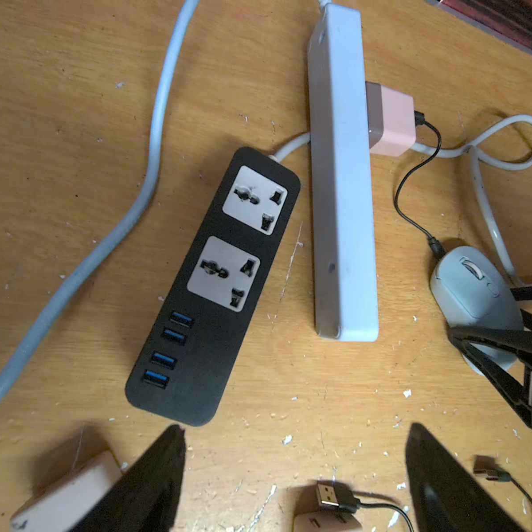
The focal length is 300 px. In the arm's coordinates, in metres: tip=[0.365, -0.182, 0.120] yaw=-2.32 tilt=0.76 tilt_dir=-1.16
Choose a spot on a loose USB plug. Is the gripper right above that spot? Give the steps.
Loose USB plug: pixel (327, 495)
Going straight down, the gripper lands at: (228, 387)
Gap right in the picture ≈ 0.067 m
Gap up in the picture ≈ -0.066 m
Picture right, in the arm's axes = (cos(yaw), sin(yaw)) = (cos(-2.32), sin(-2.32)) = (-0.681, -0.732)
Picture up, in the arm's axes = (-sin(yaw), cos(yaw)) = (0.732, -0.681)
Move = gap right * picture right + gap up * picture up = 0.067 * (-0.681, -0.732) + (-0.066) * (0.732, -0.681) = (-0.094, -0.004) m
New position = tip + move = (0.365, -0.182) + (-0.094, -0.004) = (0.271, -0.186) m
Distance to move = sqrt((-0.094)^2 + (-0.004)^2) = 0.094 m
Lined up (within 0.02 m)? 0.094 >= 0.02, so no
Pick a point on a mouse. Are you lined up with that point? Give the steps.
Mouse: pixel (466, 291)
Going straight down, the gripper lands at: (228, 387)
Gap right in the picture ≈ 0.184 m
Gap up in the picture ≈ 0.065 m
Picture right, in the arm's axes = (cos(yaw), sin(yaw)) = (cos(-2.32), sin(-2.32)) = (-0.681, -0.732)
Picture up, in the arm's axes = (-sin(yaw), cos(yaw)) = (0.732, -0.681)
Move = gap right * picture right + gap up * picture up = 0.184 * (-0.681, -0.732) + 0.065 * (0.732, -0.681) = (-0.078, -0.179) m
New position = tip + move = (0.365, -0.182) + (-0.078, -0.179) = (0.287, -0.361) m
Distance to move = sqrt((-0.078)^2 + (-0.179)^2) = 0.195 m
Lined up (within 0.02 m)? 0.195 >= 0.02, so no
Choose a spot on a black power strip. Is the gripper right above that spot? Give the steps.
Black power strip: pixel (217, 285)
Going straight down, the gripper lands at: (228, 387)
Gap right in the picture ≈ -0.014 m
Gap up in the picture ≈ 0.058 m
Picture right, in the arm's axes = (cos(yaw), sin(yaw)) = (cos(-2.32), sin(-2.32)) = (-0.681, -0.732)
Picture up, in the arm's axes = (-sin(yaw), cos(yaw)) = (0.732, -0.681)
Move = gap right * picture right + gap up * picture up = -0.014 * (-0.681, -0.732) + 0.058 * (0.732, -0.681) = (0.052, -0.029) m
New position = tip + move = (0.365, -0.182) + (0.052, -0.029) = (0.417, -0.211) m
Distance to move = sqrt(0.052^2 + (-0.029)^2) = 0.060 m
Lined up (within 0.02 m)? 0.060 >= 0.02, so no
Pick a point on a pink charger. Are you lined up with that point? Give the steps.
Pink charger: pixel (391, 121)
Going straight down, the gripper lands at: (228, 387)
Gap right in the picture ≈ 0.103 m
Gap up in the picture ≈ 0.175 m
Picture right, in the arm's axes = (cos(yaw), sin(yaw)) = (cos(-2.32), sin(-2.32)) = (-0.681, -0.732)
Picture up, in the arm's axes = (-sin(yaw), cos(yaw)) = (0.732, -0.681)
Move = gap right * picture right + gap up * picture up = 0.103 * (-0.681, -0.732) + 0.175 * (0.732, -0.681) = (0.058, -0.195) m
New position = tip + move = (0.365, -0.182) + (0.058, -0.195) = (0.423, -0.377) m
Distance to move = sqrt(0.058^2 + (-0.195)^2) = 0.203 m
Lined up (within 0.02 m)? 0.203 >= 0.02, so no
